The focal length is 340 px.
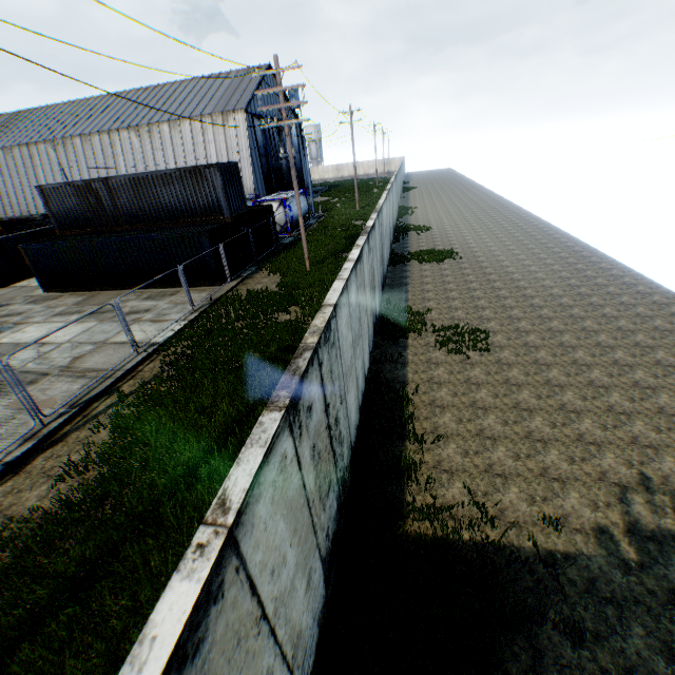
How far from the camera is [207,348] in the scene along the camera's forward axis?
12.5 m

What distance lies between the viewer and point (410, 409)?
28.3 ft

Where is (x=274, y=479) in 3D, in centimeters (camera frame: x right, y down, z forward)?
(-56, 126, 300)

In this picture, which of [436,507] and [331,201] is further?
[331,201]

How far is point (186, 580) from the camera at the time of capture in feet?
6.51

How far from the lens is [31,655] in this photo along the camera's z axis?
4609 millimetres

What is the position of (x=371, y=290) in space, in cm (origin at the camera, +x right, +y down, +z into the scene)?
(107, -147, 1056)

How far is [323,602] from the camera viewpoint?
4617mm

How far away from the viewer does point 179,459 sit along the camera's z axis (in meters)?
7.63

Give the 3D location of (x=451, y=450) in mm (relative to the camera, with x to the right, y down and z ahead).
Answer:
(2487, 2464, 7336)

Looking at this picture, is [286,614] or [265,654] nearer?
[265,654]

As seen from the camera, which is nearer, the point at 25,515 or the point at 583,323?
the point at 25,515

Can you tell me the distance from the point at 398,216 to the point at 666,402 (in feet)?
88.1

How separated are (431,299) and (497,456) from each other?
858cm

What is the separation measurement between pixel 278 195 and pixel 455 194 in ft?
75.3

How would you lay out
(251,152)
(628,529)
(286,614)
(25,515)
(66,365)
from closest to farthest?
(286,614) < (628,529) < (25,515) < (66,365) < (251,152)

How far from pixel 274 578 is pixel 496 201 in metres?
38.3

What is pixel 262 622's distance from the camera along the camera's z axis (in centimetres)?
273

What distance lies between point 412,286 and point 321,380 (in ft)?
41.1

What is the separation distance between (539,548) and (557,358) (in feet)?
20.1

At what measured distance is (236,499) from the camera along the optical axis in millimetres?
2432

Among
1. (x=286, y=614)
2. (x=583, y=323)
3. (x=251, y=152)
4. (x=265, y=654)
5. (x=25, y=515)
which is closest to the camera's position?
(x=265, y=654)

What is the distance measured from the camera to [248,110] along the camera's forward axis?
40.4 metres
